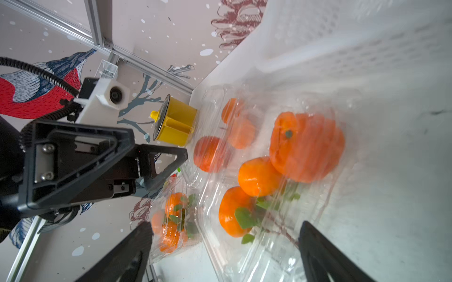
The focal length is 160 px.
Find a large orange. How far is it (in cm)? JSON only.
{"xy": [308, 140], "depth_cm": 15.3}
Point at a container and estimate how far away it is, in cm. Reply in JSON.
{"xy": [175, 116], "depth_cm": 53.4}
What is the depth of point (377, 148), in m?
0.15
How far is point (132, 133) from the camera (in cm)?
13.2
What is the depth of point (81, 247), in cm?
58.9
